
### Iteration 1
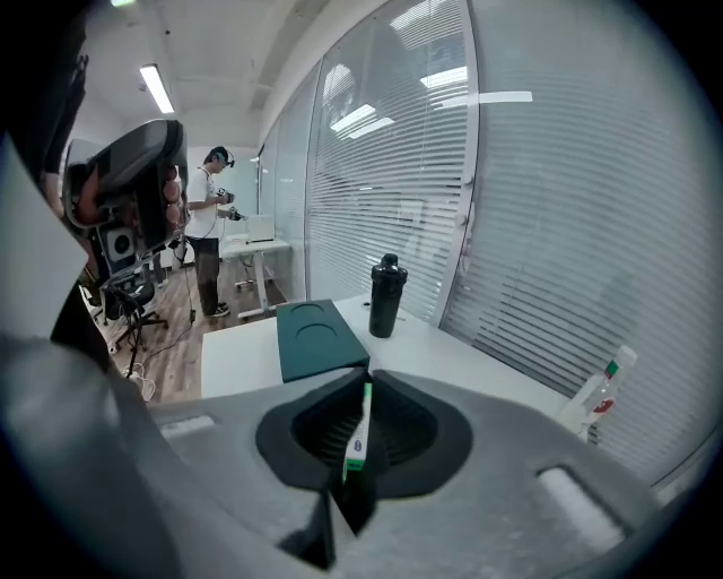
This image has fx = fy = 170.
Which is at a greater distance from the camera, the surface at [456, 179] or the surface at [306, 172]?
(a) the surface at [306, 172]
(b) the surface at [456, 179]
(a)
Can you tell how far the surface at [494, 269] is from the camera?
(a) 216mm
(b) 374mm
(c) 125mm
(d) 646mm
(b)
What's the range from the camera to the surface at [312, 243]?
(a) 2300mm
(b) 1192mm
(b)

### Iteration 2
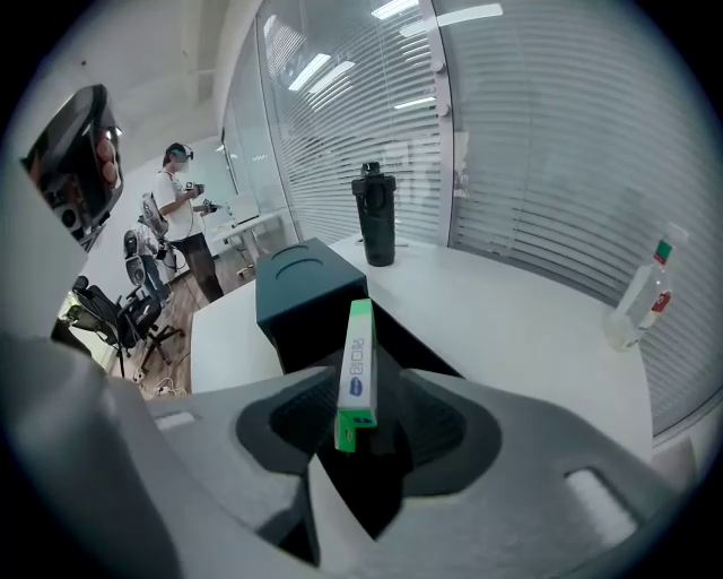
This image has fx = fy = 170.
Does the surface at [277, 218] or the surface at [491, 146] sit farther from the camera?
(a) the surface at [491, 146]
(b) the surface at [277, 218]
(b)

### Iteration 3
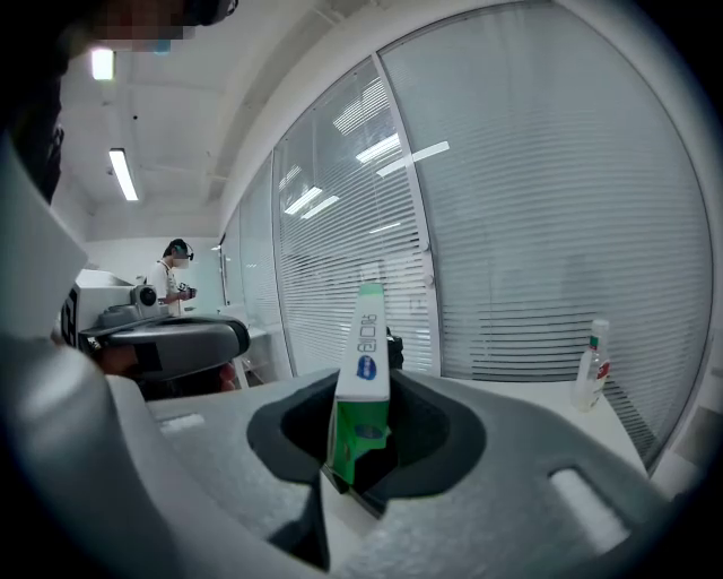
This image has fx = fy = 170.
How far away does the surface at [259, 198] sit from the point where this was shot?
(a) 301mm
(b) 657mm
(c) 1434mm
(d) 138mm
(c)
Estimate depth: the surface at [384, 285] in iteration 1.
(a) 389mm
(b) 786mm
(a)
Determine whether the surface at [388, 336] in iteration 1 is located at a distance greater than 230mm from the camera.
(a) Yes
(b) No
(a)
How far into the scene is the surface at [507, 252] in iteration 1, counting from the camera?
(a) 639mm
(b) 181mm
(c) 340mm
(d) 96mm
(c)
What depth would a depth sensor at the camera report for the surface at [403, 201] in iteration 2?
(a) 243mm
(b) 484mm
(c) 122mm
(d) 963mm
(b)
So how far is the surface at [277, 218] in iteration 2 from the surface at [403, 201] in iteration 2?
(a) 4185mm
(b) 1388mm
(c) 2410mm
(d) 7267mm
(b)
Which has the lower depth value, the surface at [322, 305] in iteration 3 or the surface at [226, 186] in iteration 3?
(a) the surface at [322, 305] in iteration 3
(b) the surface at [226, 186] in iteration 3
(a)
